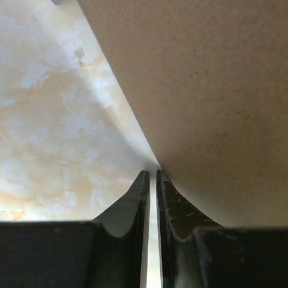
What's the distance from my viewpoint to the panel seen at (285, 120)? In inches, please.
approximately 4.5 inches
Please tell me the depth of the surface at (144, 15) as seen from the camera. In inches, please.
approximately 4.1 inches
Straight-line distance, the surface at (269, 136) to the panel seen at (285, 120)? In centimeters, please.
approximately 1.0 centimeters
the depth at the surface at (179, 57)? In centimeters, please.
approximately 11.0 centimeters
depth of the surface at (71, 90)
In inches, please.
approximately 5.1 inches
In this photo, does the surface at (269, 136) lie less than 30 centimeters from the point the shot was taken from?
yes
